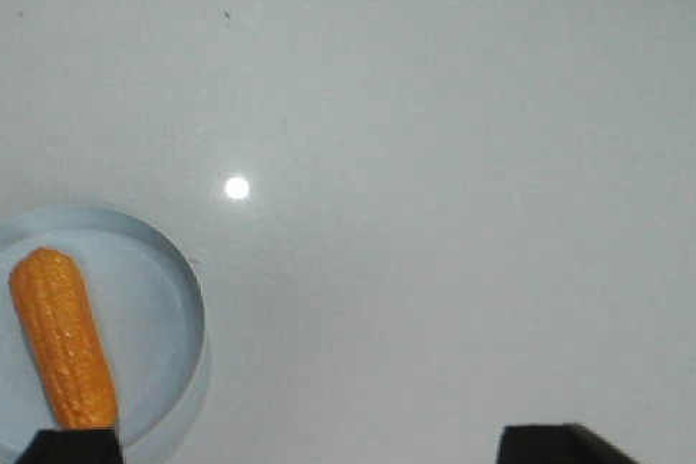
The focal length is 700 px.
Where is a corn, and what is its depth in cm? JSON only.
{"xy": [45, 282], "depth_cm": 44.9}
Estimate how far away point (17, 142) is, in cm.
53.0
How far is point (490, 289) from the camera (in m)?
0.509
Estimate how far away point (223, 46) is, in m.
0.569
